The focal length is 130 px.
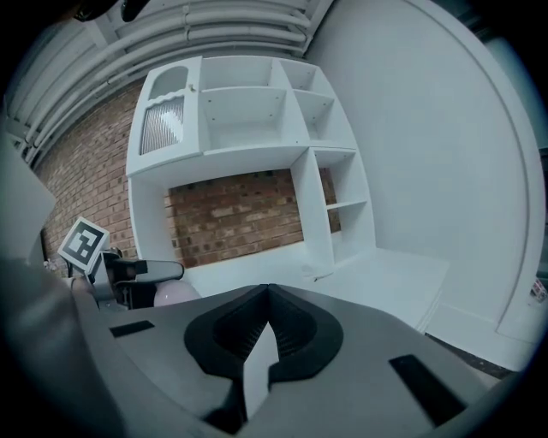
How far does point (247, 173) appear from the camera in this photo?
28.06 inches

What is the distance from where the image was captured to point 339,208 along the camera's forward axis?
29.27 inches

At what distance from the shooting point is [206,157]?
0.40m

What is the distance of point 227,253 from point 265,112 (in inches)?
31.91

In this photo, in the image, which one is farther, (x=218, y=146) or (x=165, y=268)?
(x=218, y=146)

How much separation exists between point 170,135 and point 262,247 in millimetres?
676

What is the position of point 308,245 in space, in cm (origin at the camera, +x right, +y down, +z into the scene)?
(18.3, 13.5, 65.8)

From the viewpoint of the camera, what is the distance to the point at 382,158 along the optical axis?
1.538 ft

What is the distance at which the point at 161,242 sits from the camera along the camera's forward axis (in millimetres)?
463

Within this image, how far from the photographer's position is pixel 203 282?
555 millimetres

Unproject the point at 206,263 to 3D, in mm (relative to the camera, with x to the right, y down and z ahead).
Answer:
(-377, 252, 661)

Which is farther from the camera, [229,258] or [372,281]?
[229,258]

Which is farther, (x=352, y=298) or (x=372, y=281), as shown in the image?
(x=372, y=281)

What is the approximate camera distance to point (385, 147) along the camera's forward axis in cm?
43.5

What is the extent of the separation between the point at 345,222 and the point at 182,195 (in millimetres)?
954

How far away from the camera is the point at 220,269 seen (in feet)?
2.07

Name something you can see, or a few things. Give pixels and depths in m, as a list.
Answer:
- bottle (175, 296): 0.136 m

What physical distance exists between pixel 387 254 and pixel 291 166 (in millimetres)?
639
